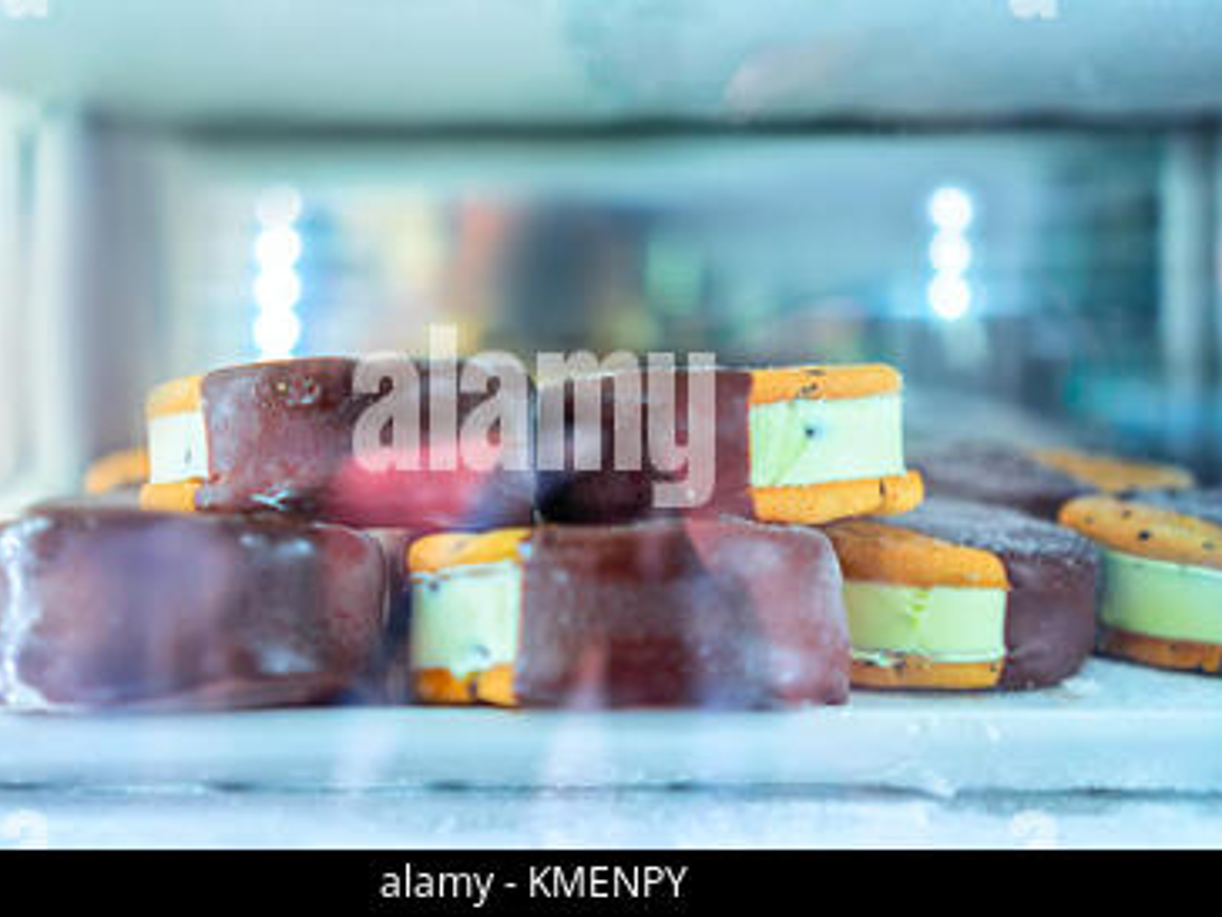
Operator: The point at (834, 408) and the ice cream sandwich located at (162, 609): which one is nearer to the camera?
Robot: the ice cream sandwich located at (162, 609)
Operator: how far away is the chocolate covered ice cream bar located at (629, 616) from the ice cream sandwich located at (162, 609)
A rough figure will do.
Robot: 9 cm
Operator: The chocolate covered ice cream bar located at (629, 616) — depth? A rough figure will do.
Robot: 24 cm
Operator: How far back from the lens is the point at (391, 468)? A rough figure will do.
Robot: 26 cm
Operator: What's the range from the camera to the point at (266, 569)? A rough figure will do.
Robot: 24 cm
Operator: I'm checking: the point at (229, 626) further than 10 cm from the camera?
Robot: yes
